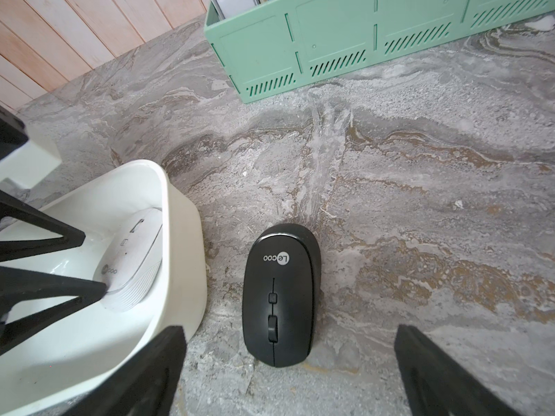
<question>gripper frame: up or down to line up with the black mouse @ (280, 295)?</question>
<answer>down</answer>
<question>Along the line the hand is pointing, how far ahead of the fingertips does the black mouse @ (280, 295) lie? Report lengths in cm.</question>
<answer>6.1cm</answer>
